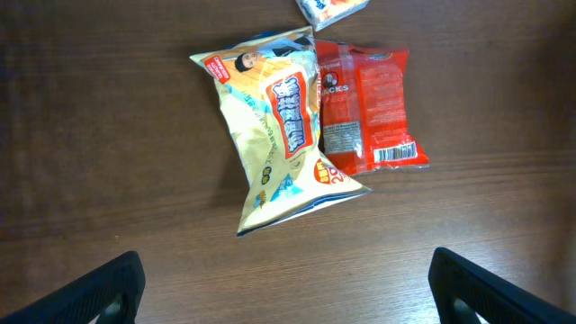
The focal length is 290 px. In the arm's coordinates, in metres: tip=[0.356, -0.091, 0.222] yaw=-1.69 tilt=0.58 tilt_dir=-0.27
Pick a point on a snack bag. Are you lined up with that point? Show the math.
Snack bag: pixel (263, 71)
Spot straight below the gripper: (268, 221)
Error right in the picture ≈ -0.007 m
Error up in the picture ≈ 0.143 m
Picture right, in the arm's axes = (cos(yaw), sin(yaw)) = (cos(-1.69), sin(-1.69)) = (-0.119, -0.993)
Picture up, in the arm's axes = (-sin(yaw), cos(yaw)) = (0.993, -0.119)
Move = error right · picture right + error up · picture up = -0.007 · (-0.119, -0.993) + 0.143 · (0.993, -0.119) = (0.143, -0.010) m
New position = tip + move = (0.356, -0.091) + (0.143, -0.010) = (0.499, -0.101) m
Distance to move = √(0.143² + (-0.010)²) = 0.143 m
Lined up (within 0.02 m)? 0.143 ≥ 0.02, so no
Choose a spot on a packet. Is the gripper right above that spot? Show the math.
Packet: pixel (328, 13)
Spot straight below the gripper: (268, 221)
Error right in the picture ≈ 0.065 m
Error up in the picture ≈ 0.226 m
Picture right, in the arm's axes = (cos(yaw), sin(yaw)) = (cos(-1.69), sin(-1.69)) = (-0.119, -0.993)
Picture up, in the arm's axes = (-sin(yaw), cos(yaw)) = (0.993, -0.119)
Move = error right · picture right + error up · picture up = 0.065 · (-0.119, -0.993) + 0.226 · (0.993, -0.119) = (0.217, -0.091) m
New position = tip + move = (0.356, -0.091) + (0.217, -0.091) = (0.573, -0.182) m
Distance to move = √(0.217² + (-0.091)²) = 0.235 m
Lined up (within 0.02 m)? 0.235 ≥ 0.02, so no
